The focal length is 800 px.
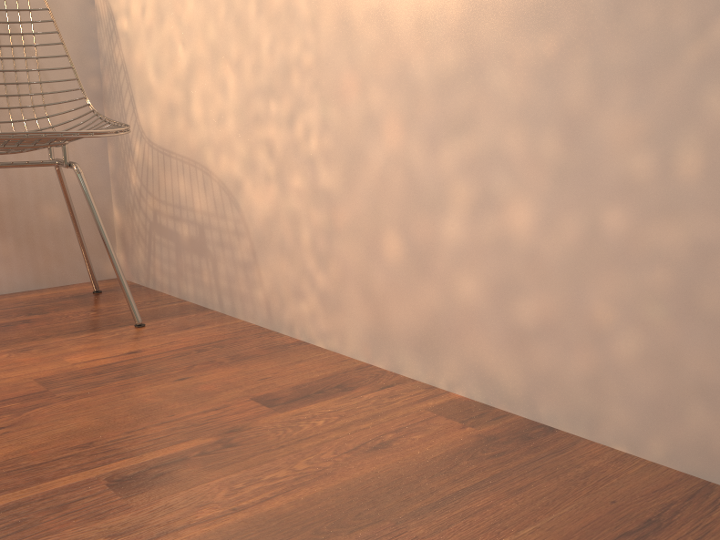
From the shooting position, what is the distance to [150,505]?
3.43ft

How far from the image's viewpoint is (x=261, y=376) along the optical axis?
5.14 ft

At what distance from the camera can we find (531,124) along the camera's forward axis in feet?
4.12

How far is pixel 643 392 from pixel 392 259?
1.82 ft

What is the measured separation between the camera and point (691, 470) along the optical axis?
1.12 meters

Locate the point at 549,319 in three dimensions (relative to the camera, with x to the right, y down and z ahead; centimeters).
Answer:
(30, 8, 127)

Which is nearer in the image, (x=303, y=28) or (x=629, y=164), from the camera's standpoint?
(x=629, y=164)

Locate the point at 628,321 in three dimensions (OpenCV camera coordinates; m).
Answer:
(0.39, 0.08, 1.17)

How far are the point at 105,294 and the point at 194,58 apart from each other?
0.73m

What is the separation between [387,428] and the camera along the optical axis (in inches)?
51.1

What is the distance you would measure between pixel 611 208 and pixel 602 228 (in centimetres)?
3

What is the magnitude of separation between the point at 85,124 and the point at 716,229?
74.6 inches

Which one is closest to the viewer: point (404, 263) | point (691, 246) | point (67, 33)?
point (691, 246)

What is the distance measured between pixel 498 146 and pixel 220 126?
86cm

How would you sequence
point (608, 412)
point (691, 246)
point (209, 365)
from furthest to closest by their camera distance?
point (209, 365), point (608, 412), point (691, 246)

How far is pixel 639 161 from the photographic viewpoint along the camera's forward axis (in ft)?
3.69

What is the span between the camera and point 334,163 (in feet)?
5.38

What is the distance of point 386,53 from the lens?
1481 mm

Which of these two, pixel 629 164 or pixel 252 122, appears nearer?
pixel 629 164

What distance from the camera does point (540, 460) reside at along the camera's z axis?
1.17m

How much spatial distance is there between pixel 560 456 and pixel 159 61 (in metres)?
1.50

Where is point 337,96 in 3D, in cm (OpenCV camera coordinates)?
(-4, -34, 160)

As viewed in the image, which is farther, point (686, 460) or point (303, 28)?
point (303, 28)
